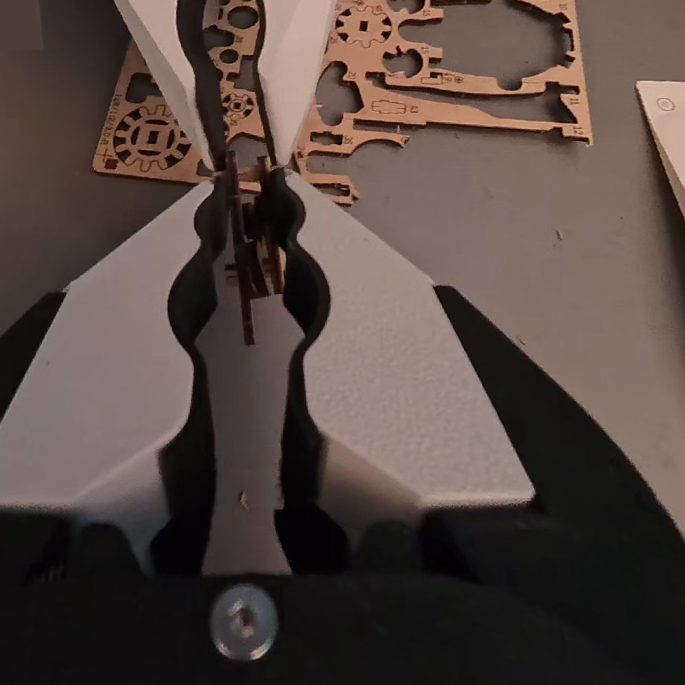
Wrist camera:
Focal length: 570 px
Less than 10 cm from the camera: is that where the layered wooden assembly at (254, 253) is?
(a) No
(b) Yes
(a) No
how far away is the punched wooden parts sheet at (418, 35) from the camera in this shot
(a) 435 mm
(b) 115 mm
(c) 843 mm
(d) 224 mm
(d) 224 mm
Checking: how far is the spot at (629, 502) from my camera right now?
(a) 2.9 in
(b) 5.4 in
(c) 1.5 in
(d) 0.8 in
(a) 2.9 in
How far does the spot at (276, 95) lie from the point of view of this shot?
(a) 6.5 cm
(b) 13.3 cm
(b) 13.3 cm
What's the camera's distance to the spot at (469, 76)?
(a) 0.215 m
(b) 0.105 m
(a) 0.215 m
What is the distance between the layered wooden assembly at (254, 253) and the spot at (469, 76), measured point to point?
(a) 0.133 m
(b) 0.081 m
(a) 0.133 m
